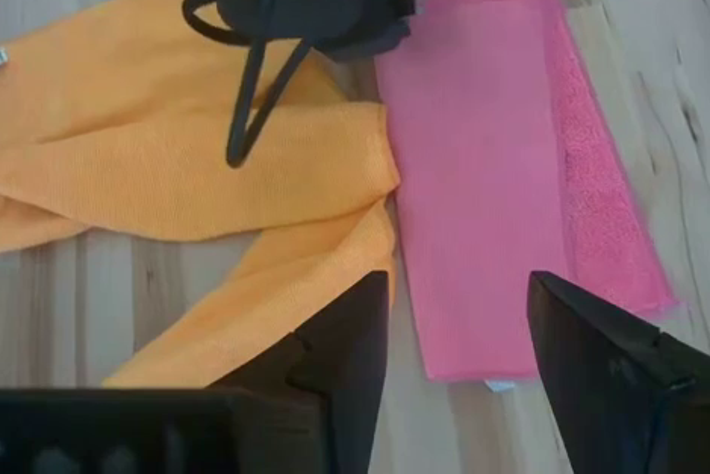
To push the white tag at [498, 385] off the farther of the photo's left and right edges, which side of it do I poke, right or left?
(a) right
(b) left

(a) right

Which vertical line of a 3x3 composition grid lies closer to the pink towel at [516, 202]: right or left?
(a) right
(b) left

(a) right

